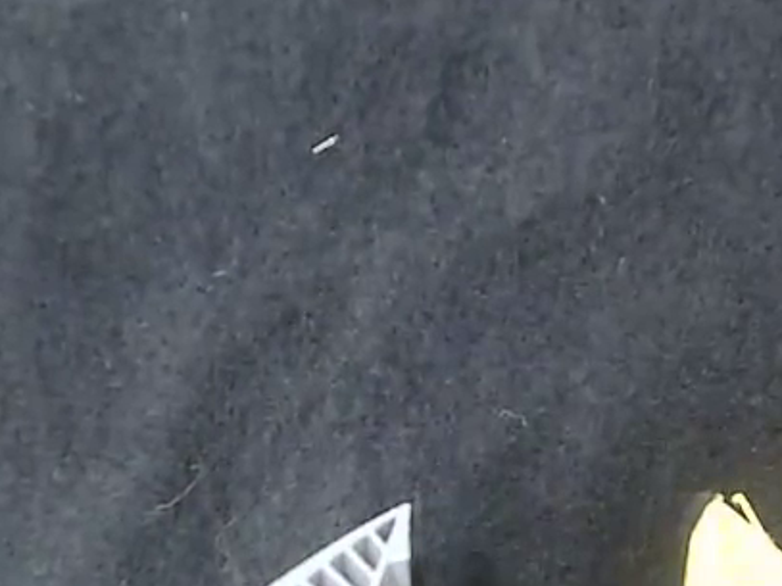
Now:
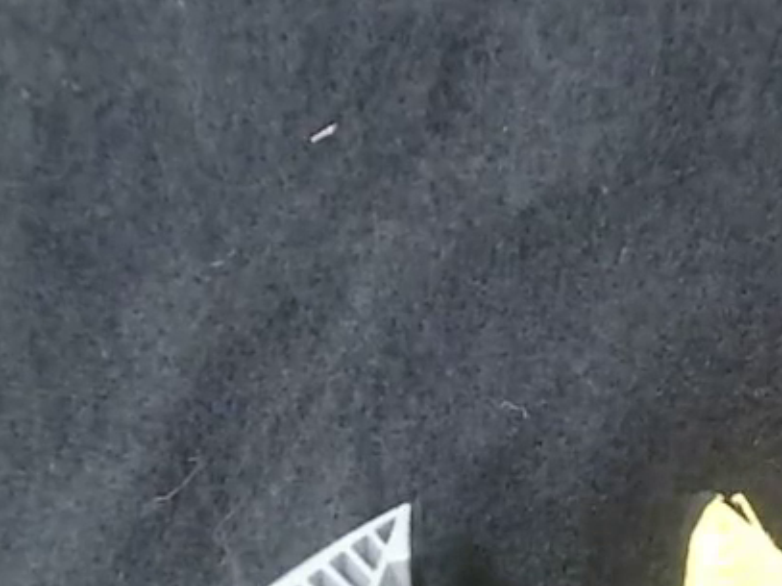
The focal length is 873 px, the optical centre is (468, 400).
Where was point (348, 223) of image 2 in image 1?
[349, 234]
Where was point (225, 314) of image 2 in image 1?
[228, 323]
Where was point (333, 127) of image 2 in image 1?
[334, 139]
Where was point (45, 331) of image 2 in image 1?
[49, 341]
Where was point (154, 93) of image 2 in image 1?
[158, 105]
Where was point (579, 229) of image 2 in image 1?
[578, 239]
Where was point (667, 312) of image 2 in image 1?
[665, 321]
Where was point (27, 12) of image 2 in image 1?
[33, 25]
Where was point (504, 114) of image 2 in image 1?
[503, 126]
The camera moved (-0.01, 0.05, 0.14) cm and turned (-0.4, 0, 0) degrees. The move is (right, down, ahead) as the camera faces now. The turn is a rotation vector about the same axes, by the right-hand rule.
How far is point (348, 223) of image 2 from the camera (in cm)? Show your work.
In image 1: (349, 234)
Lens distortion: small
Without the rotation = (349, 234) rotated by (0.4, 0, 0) degrees = (349, 228)
Parallax in y = 228 − 223 = 5 px, too small to triangulate
Depth by eye ≈ 13.4 cm
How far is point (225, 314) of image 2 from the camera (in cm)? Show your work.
In image 1: (228, 323)
Lens distortion: small
Without the rotation = (228, 323) rotated by (0.4, 0, 0) degrees = (228, 317)
Parallax in x = 228 − 225 = 3 px, too small to triangulate
Depth by eye ≈ 13.4 cm
